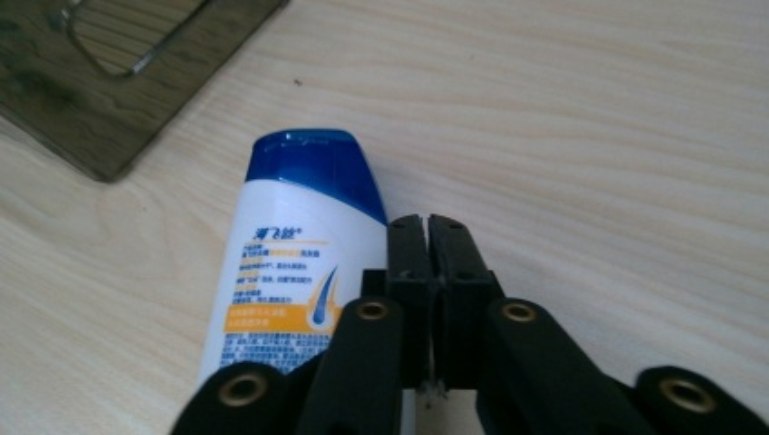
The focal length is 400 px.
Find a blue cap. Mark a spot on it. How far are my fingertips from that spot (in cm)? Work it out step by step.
Where the fingertips would meet: at (415, 240), depth ≈ 11.2 cm
Blue cap: at (312, 158), depth ≈ 12.9 cm
Ahead = object depth - fingertip depth = 12.9 - 11.2 = 1.7 cm
Right of the fingertips ≈ -3.2 cm
Down from the fingertips ≈ -2.6 cm
Total distance = √(ahead² + right² + down²) = √(1.7² + (-3.2)² + (-2.6)²) = 4.5 cm
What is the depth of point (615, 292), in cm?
13.2
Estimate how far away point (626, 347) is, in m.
0.124
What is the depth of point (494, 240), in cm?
14.6
